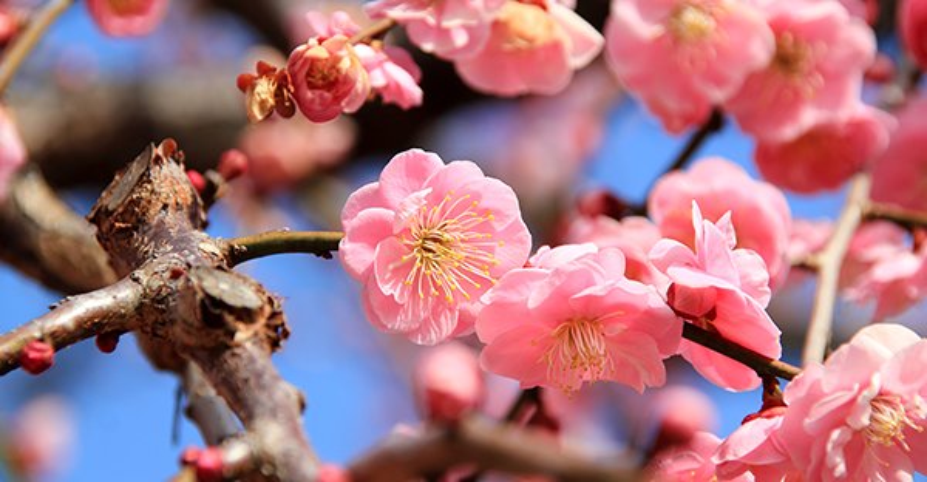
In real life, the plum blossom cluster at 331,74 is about 24 millimetres long.
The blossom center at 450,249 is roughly 14 millimetres across.
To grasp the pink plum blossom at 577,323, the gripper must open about 26 millimetres.
